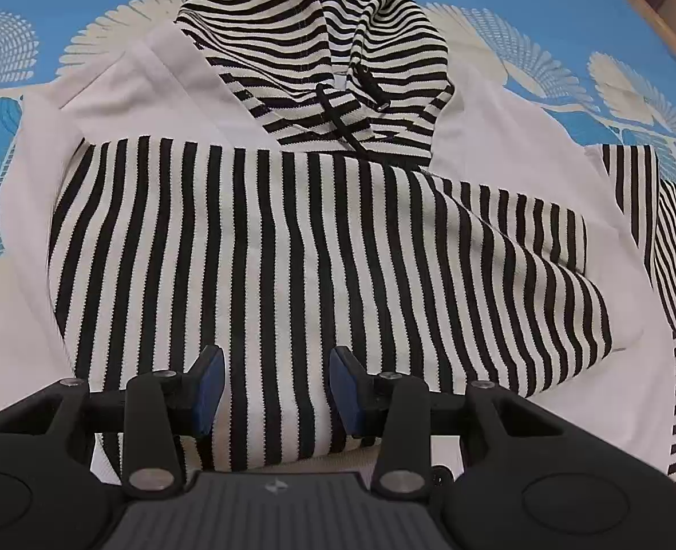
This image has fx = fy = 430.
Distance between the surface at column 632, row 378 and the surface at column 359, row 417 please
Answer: 29.9 cm
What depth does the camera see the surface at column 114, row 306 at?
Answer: 20.9 cm
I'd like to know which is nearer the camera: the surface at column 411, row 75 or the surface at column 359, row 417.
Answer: The surface at column 359, row 417
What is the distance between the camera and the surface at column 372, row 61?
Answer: 34.3 cm
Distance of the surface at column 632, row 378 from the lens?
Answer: 27.6 cm
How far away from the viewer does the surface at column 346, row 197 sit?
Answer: 26.4 cm
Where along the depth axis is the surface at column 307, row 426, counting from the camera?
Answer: 20.2 cm
